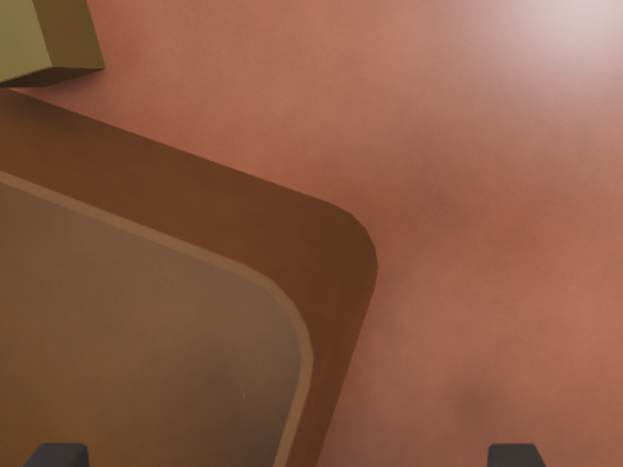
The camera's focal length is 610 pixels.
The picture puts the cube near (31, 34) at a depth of 180 millimeters.
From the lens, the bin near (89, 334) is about 228 millimeters away.
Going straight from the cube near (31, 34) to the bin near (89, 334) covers 106 millimeters.
